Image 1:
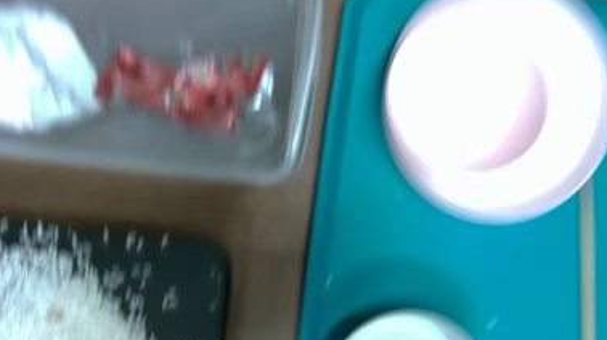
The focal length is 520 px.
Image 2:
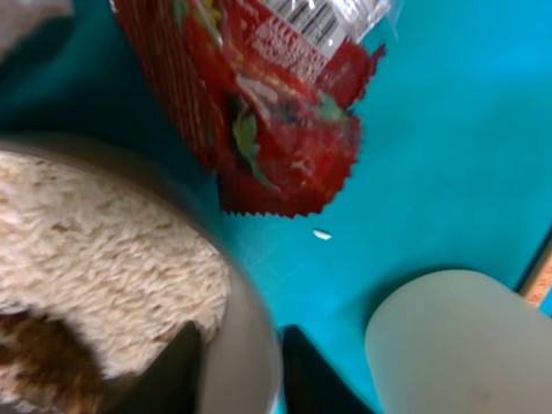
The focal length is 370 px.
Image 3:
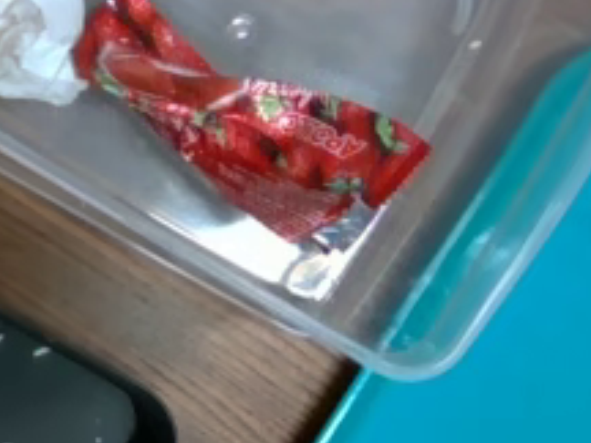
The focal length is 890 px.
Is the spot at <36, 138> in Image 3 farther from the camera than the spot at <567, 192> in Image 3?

Yes.

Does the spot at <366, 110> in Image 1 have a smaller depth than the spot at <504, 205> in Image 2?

No.

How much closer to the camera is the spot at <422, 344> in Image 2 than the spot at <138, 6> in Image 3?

22.1 centimeters.

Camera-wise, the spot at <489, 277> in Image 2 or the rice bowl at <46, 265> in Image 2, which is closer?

The rice bowl at <46, 265> in Image 2.

